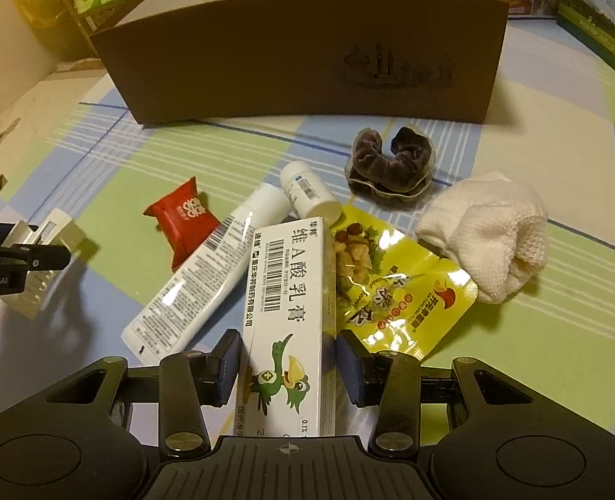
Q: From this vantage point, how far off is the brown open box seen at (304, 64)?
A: ~10 inches.
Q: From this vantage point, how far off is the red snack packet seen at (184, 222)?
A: ~9 inches.
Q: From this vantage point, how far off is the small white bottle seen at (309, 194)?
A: ~9 inches.
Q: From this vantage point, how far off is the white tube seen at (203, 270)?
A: ~9 inches.
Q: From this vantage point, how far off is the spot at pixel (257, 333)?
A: ~5 inches.
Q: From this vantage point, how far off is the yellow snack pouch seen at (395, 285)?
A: ~8 inches.
